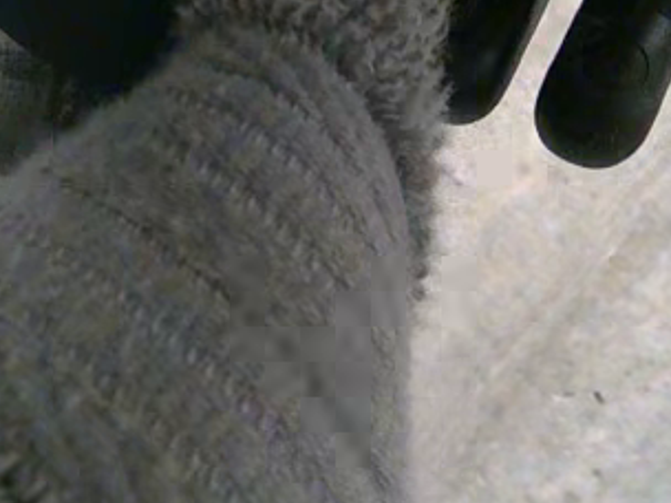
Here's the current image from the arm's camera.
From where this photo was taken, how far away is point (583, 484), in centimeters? 68.5 cm
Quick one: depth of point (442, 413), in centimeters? 74.1 cm
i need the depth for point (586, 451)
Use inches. 27.2 in
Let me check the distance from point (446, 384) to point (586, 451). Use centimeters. 12.1 cm
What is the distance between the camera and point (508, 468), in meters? 0.710 m
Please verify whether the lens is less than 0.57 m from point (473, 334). no
